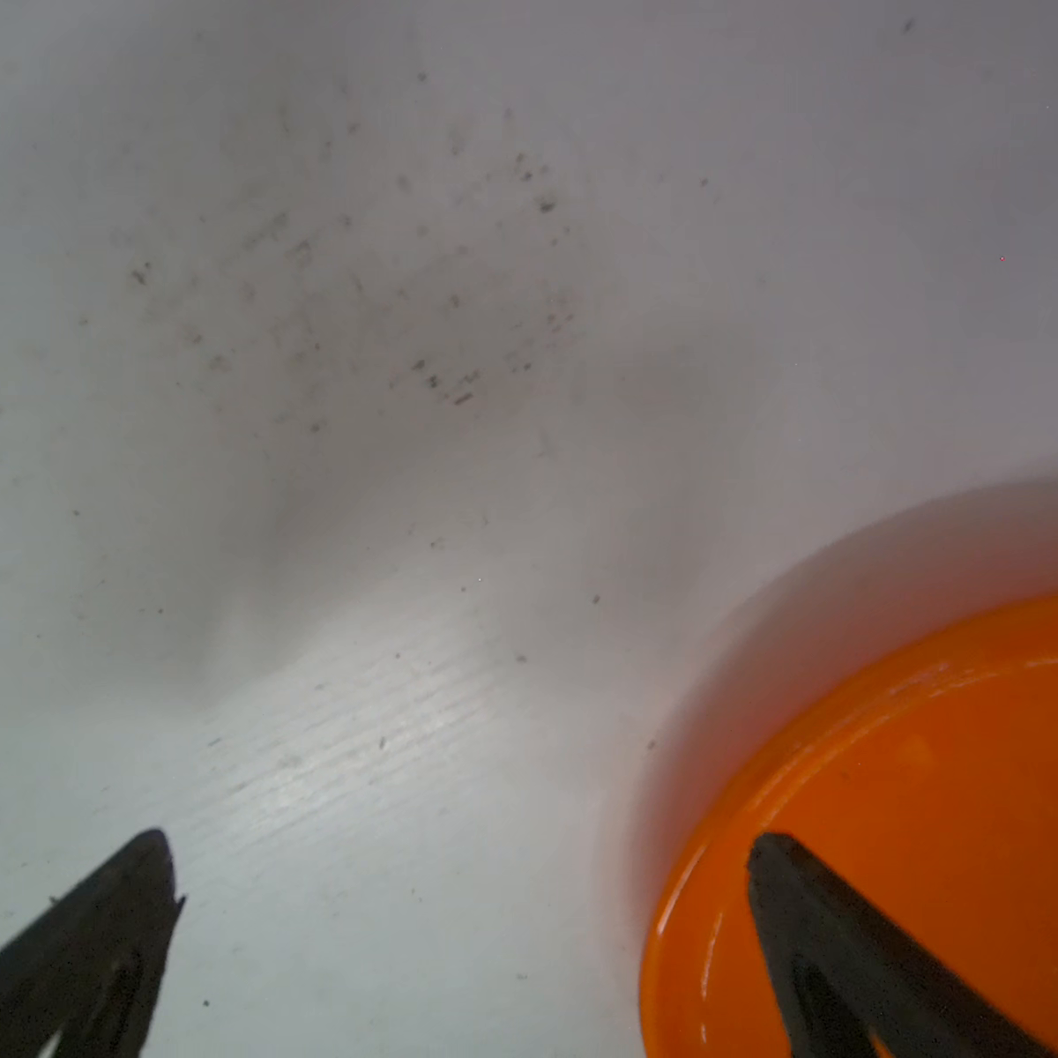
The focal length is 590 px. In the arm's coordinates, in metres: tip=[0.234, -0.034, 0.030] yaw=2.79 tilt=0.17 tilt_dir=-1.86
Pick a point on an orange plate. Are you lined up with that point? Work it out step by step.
Orange plate: at (1036, 780)
Where the gripper would land: (455, 757)
Gap right in the picture ≈ 0.108 m
Gap up in the picture ≈ 0.001 m
Picture right, in the arm's axes = (cos(yaw), sin(yaw)) = (cos(2.79), sin(2.79)) = (-0.939, 0.344)
Picture up, in the arm's axes = (-sin(yaw), cos(yaw)) = (-0.344, -0.939)
Move = gap right * picture right + gap up * picture up = 0.108 * (-0.939, 0.344) + 0.001 * (-0.344, -0.939) = (-0.102, 0.036) m
Target = tip + move = (0.234, -0.034) + (-0.102, 0.036) = (0.132, 0.002) m
Length of the move = sqrt((-0.102)^2 + 0.036^2) = 0.108 m
Lined up (within 0.02 m)? 0.108 >= 0.02, so no
